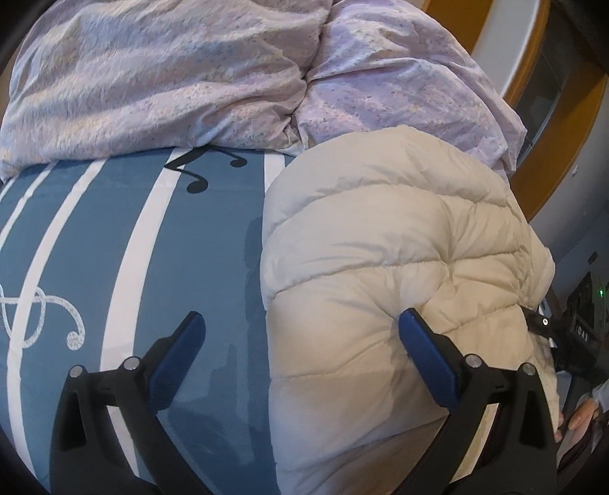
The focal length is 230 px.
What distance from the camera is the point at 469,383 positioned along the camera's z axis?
0.172 ft

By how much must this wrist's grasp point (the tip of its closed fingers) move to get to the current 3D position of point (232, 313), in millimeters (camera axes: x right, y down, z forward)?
(-53, 14, 36)

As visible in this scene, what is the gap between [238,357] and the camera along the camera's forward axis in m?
0.15

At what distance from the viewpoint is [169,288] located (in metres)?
0.16

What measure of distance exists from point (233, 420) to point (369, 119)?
1.256 ft

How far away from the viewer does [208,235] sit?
205 millimetres

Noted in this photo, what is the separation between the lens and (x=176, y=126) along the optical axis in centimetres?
24.2

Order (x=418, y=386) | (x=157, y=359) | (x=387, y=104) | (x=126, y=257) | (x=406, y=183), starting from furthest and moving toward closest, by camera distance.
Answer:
(x=387, y=104)
(x=126, y=257)
(x=406, y=183)
(x=418, y=386)
(x=157, y=359)

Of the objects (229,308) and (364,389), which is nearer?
(364,389)

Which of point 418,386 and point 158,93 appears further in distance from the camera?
point 158,93

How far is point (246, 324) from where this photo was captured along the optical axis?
0.16 m

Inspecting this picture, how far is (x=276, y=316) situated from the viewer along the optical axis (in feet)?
0.40

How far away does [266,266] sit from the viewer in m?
0.15

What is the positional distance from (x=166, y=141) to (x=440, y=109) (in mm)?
408

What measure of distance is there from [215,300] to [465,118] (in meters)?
0.44

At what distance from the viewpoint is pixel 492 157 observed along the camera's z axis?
30.7 cm

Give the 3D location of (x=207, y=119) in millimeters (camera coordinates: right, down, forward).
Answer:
(-124, -168, 252)

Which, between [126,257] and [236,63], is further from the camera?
[236,63]

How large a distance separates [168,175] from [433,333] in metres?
0.30

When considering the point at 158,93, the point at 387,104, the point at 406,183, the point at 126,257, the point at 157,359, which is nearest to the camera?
the point at 157,359

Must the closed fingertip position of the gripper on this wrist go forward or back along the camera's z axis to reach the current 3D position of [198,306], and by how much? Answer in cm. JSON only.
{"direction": "forward", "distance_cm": 3.1}

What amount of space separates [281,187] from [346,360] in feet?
0.42

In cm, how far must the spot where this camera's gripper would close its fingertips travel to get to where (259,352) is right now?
5.4

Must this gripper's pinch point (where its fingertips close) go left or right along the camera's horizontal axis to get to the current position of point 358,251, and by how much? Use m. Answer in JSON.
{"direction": "right", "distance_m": 0.029}

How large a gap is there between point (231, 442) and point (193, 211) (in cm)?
20.5

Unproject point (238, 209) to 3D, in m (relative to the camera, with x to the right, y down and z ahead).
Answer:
(-0.066, -0.041, 0.234)

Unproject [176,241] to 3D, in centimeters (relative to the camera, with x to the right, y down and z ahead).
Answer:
(-11.4, -0.7, 19.0)
